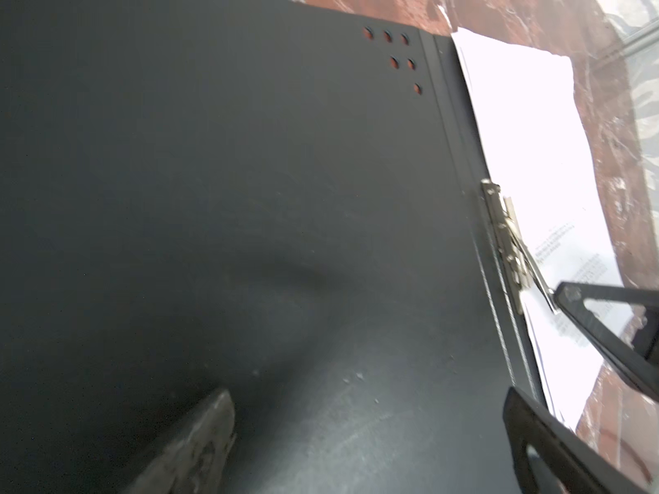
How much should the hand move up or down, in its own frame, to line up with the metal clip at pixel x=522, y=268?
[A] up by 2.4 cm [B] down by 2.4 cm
[B]
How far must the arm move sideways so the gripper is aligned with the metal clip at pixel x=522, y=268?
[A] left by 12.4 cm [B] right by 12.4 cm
[B]
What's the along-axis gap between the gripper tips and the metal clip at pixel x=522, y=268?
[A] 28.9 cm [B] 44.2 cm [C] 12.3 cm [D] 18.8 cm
[C]
